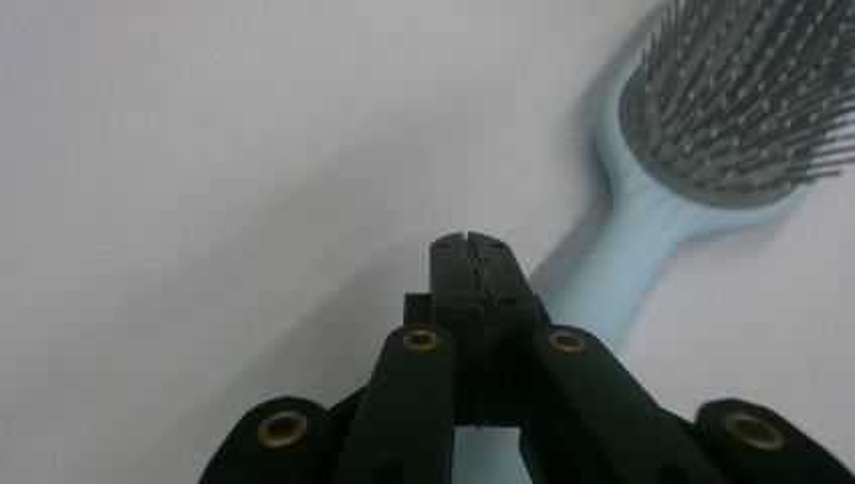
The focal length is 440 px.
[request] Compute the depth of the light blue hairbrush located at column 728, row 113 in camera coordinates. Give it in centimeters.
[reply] The depth is 13 cm.
